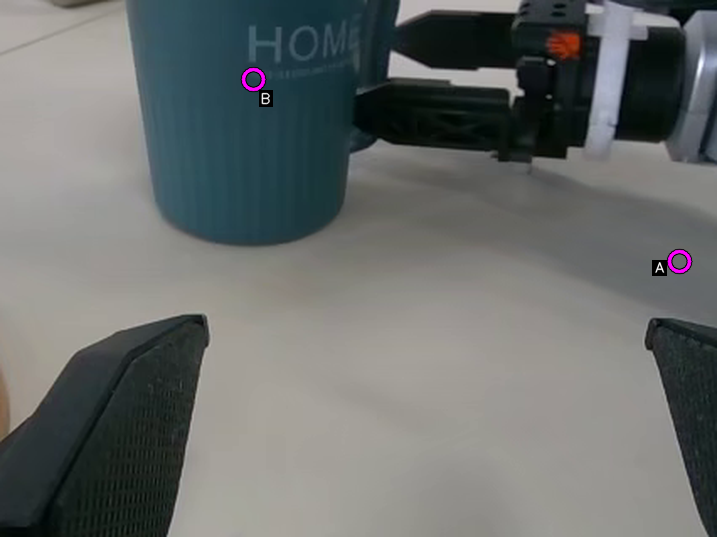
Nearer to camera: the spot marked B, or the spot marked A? spot marked B
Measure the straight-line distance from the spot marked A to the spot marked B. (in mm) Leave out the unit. 171
